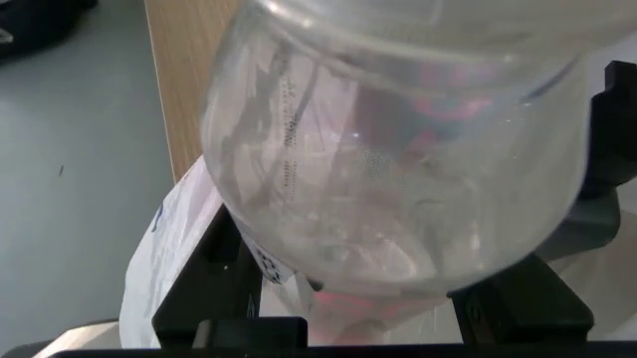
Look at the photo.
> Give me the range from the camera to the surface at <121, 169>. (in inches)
41.5 inches
